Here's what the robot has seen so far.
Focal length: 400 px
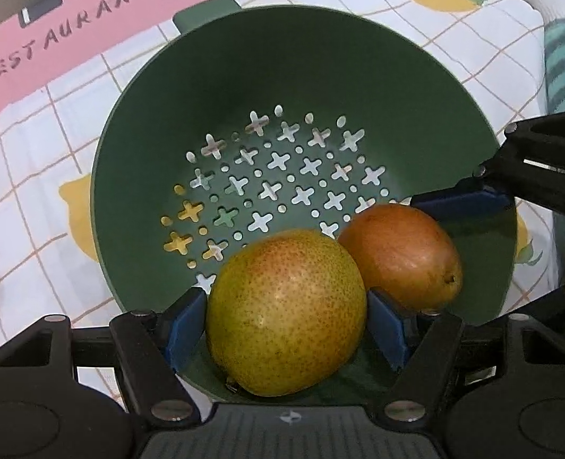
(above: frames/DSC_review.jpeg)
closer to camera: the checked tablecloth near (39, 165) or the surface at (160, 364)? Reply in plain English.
For the checked tablecloth near (39, 165) versus the surface at (160, 364), closer to the camera is the surface at (160, 364).

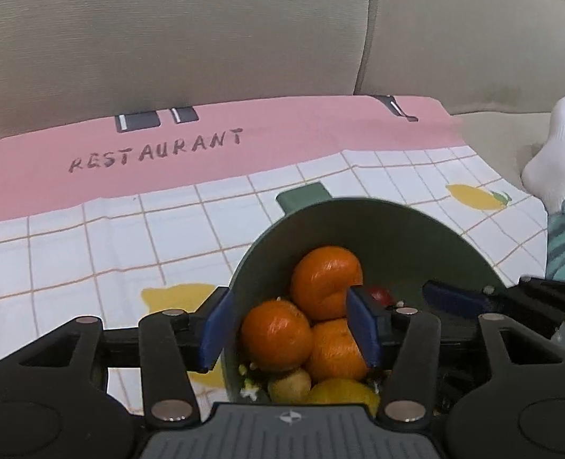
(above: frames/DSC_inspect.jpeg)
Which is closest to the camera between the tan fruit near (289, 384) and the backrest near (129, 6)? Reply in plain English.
When the tan fruit near (289, 384) and the backrest near (129, 6) are compared by distance to the camera, the closer is the tan fruit.

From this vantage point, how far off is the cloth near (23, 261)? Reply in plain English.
The cloth near (23, 261) has a depth from the camera of 9.7 inches.

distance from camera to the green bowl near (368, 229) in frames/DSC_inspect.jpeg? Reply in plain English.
The green bowl near (368, 229) in frames/DSC_inspect.jpeg is at a depth of 10.3 inches.

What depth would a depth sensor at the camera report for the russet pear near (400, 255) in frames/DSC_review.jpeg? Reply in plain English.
Relative to the camera, the russet pear near (400, 255) in frames/DSC_review.jpeg sits at a depth of 6.7 inches.

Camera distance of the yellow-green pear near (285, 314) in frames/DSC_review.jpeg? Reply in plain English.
The image puts the yellow-green pear near (285, 314) in frames/DSC_review.jpeg at a depth of 4.9 inches.

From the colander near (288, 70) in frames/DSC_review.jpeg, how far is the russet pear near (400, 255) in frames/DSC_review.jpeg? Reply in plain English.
In the real scene, the colander near (288, 70) in frames/DSC_review.jpeg and the russet pear near (400, 255) in frames/DSC_review.jpeg are separated by 4.6 inches, point to point.

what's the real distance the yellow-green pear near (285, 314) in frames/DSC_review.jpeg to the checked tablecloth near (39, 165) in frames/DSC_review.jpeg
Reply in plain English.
distance from the yellow-green pear near (285, 314) in frames/DSC_review.jpeg to the checked tablecloth near (39, 165) in frames/DSC_review.jpeg is roughly 8.0 inches

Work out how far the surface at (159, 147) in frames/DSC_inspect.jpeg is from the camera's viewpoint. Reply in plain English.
Judging by eye, the surface at (159, 147) in frames/DSC_inspect.jpeg is 13.6 inches from the camera.

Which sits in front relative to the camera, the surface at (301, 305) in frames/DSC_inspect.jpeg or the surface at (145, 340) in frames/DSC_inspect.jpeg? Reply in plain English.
Of the surface at (301, 305) in frames/DSC_inspect.jpeg and the surface at (145, 340) in frames/DSC_inspect.jpeg, nearest the camera position is the surface at (145, 340) in frames/DSC_inspect.jpeg.

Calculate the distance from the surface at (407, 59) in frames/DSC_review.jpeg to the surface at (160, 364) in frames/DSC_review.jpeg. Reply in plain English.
Measured point to point, the surface at (407, 59) in frames/DSC_review.jpeg and the surface at (160, 364) in frames/DSC_review.jpeg are 7.3 inches apart.

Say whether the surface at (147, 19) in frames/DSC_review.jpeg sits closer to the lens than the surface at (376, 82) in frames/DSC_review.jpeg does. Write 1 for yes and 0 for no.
0

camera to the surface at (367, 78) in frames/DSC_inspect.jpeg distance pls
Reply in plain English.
Seen from the camera, the surface at (367, 78) in frames/DSC_inspect.jpeg lies at a depth of 19.4 inches.

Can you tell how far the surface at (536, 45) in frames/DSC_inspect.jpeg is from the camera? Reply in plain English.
From the lens, the surface at (536, 45) in frames/DSC_inspect.jpeg is about 23.4 inches away.

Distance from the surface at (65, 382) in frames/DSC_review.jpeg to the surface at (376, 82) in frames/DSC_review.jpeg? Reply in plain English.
distance from the surface at (376, 82) in frames/DSC_review.jpeg to the surface at (65, 382) in frames/DSC_review.jpeg is roughly 8.1 inches

